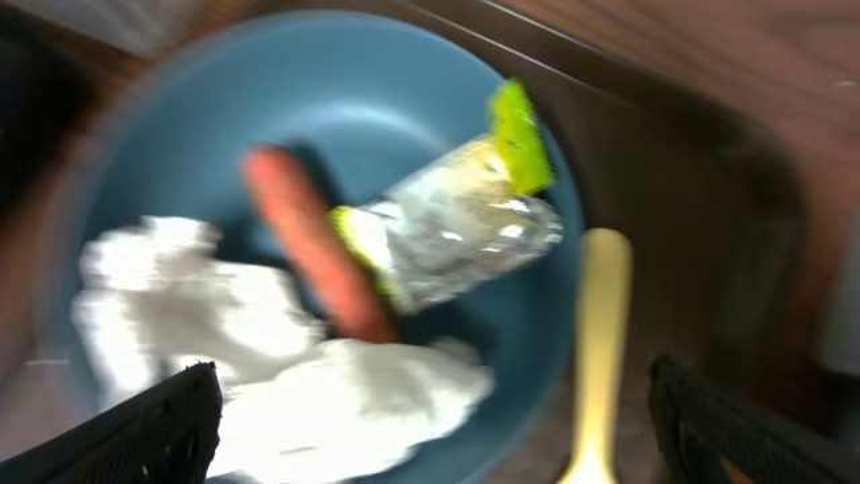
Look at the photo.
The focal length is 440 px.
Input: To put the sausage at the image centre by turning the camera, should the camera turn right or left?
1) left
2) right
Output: 1) left
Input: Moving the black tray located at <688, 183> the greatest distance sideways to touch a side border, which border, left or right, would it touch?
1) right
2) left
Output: 2) left
